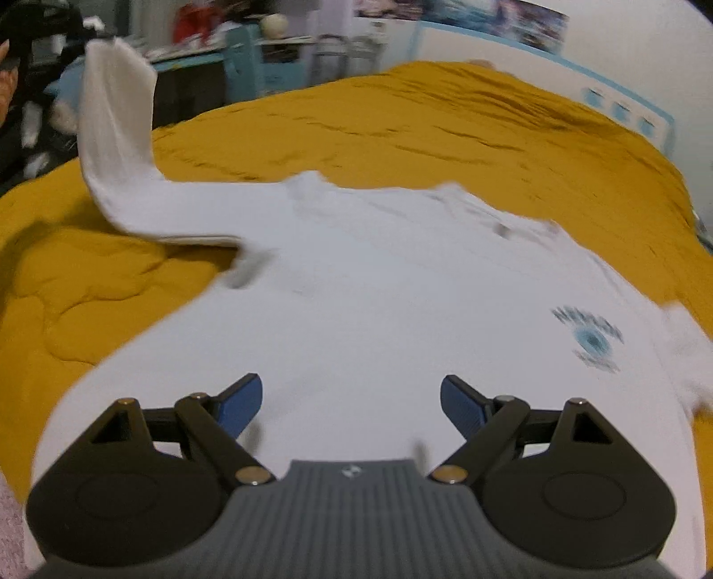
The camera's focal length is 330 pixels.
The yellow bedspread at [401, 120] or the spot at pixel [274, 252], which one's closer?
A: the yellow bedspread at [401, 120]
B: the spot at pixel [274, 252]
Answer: B
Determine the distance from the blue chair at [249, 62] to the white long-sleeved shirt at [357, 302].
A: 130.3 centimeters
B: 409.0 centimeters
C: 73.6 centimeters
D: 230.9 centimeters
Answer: A
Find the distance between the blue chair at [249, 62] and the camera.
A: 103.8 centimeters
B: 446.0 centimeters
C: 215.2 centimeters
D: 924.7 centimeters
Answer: A
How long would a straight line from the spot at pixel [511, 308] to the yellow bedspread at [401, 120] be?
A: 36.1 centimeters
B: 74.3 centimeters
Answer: B
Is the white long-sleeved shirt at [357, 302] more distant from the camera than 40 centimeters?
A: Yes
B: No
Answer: B
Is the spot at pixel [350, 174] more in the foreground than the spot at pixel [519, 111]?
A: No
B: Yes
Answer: B
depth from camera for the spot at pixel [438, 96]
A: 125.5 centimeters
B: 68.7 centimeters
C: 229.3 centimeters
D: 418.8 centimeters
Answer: A
